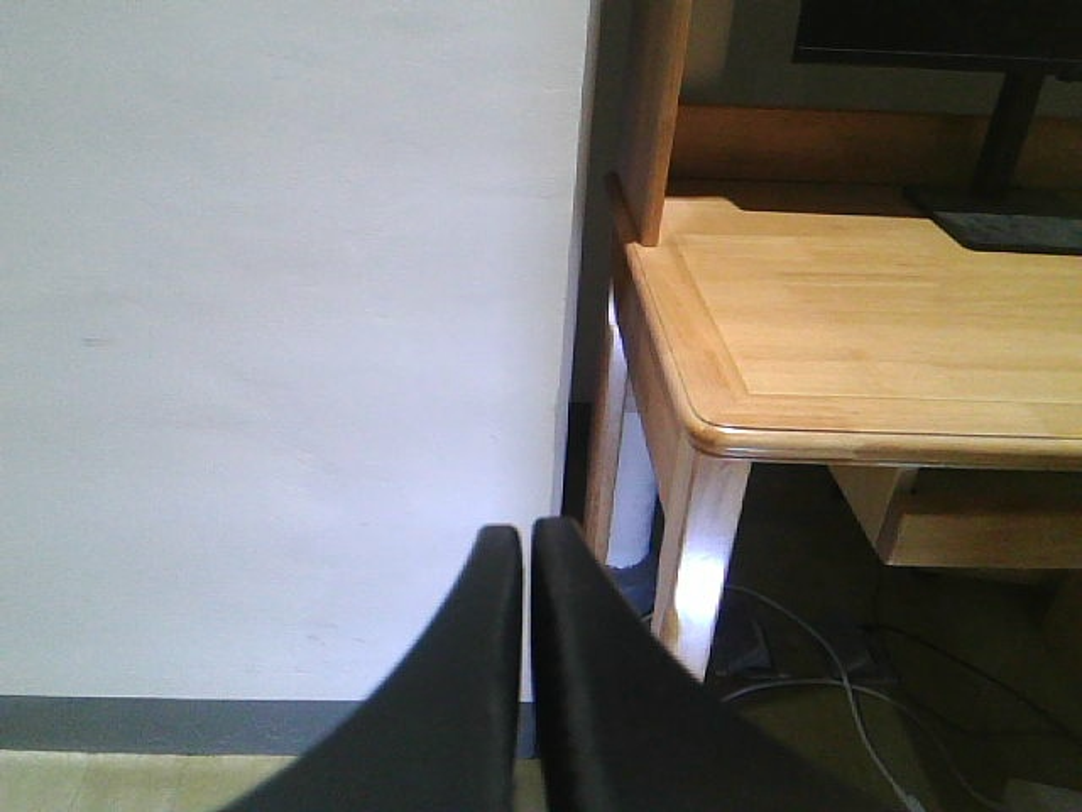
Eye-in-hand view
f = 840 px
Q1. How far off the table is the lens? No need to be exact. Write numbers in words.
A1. thirty centimetres

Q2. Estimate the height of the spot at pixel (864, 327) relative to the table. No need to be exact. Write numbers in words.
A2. zero centimetres

